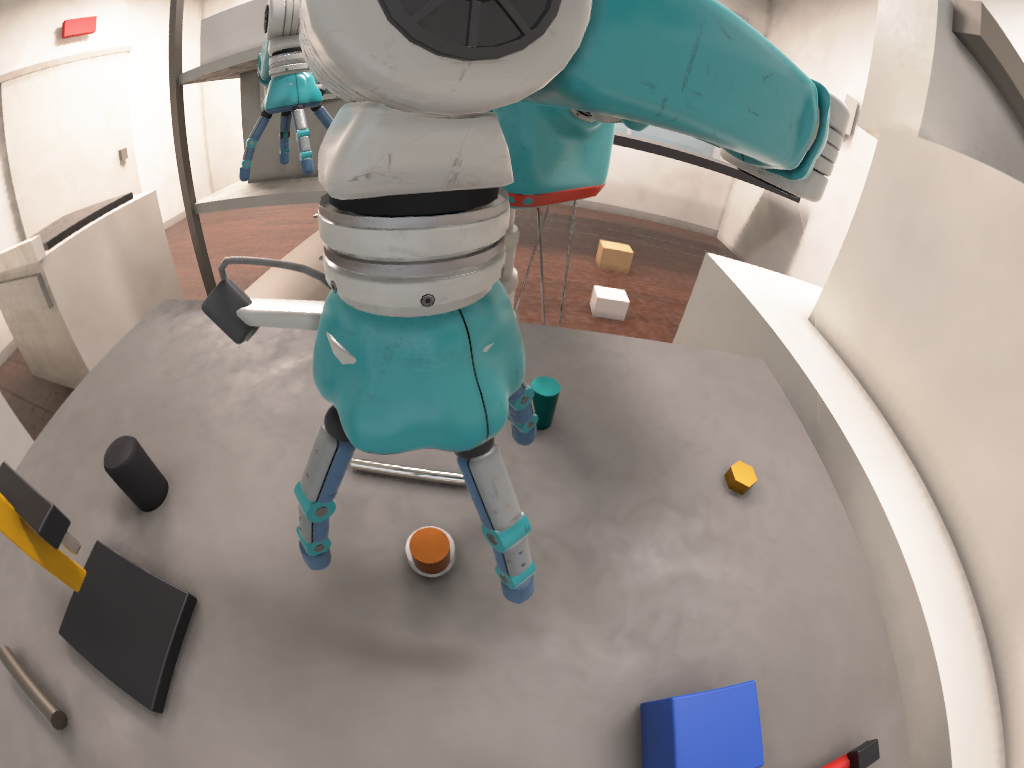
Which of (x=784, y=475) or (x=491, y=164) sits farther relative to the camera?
(x=784, y=475)

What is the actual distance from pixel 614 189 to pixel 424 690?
430.7 cm

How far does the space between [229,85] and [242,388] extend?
5.21 metres

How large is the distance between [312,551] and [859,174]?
3.30 metres

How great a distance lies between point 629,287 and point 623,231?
1.29 meters

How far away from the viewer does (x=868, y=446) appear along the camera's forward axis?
35.3 cm

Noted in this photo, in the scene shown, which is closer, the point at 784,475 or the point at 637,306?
the point at 784,475

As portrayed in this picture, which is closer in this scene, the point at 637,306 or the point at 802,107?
the point at 802,107

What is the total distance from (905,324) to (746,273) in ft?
1.35

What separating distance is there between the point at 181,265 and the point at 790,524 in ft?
12.12

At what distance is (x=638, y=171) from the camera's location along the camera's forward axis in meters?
3.51

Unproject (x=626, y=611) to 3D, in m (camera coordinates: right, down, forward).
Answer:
(0.081, 0.160, 0.234)

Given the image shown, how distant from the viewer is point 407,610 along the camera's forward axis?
0.22 m

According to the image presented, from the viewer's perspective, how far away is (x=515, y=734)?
0.544 feet

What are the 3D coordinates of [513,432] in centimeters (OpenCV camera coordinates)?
(0.1, 3.1, 24.3)

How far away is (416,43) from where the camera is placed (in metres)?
0.05

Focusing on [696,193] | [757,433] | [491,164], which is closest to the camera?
[491,164]

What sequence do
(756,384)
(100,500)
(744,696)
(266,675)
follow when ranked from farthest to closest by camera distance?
(756,384), (100,500), (266,675), (744,696)

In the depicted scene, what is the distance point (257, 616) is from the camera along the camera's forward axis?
19.4 centimetres

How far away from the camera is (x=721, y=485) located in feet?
1.07

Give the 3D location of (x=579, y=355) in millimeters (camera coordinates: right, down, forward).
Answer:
(80, -34, 455)

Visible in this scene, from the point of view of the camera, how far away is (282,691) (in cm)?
16.0

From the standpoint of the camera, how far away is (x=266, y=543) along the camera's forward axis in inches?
9.34
